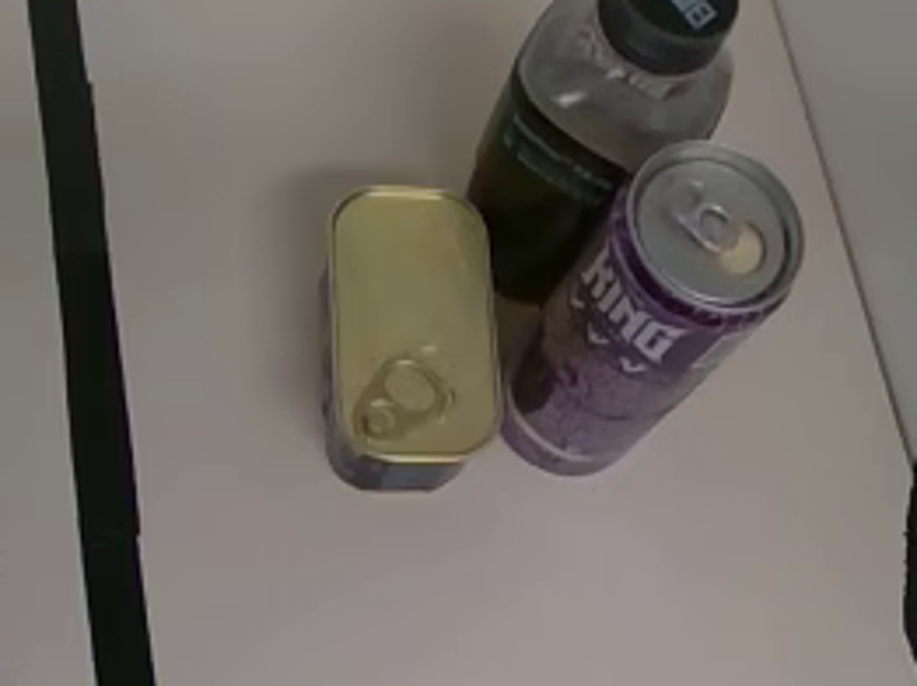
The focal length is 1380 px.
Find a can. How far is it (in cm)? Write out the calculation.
Position in the image: (691, 260)
Edge pixels: (586, 255), (705, 374)
Apparent size = sqrt((705 - 586)^2 + (374 - 255)^2) = 168 px
Actual size ≈ 5.1 cm
Distance from the camera = focal length * actual size / apparent size = 1380 * 5.1 / 168 = 41.9 cm
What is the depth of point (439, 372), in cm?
46.8
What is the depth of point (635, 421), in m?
0.46
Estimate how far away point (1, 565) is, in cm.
45.0
